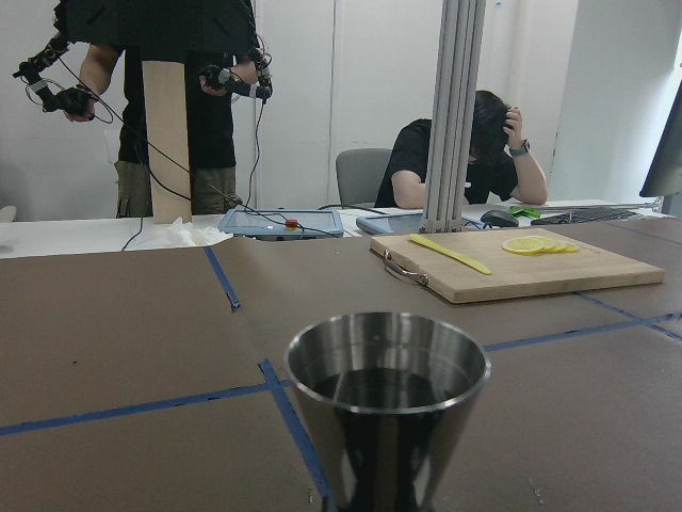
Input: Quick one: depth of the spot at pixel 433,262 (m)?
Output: 0.64 m
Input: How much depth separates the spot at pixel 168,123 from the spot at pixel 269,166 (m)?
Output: 1.46 m
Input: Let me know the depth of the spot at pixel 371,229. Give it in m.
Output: 1.23 m
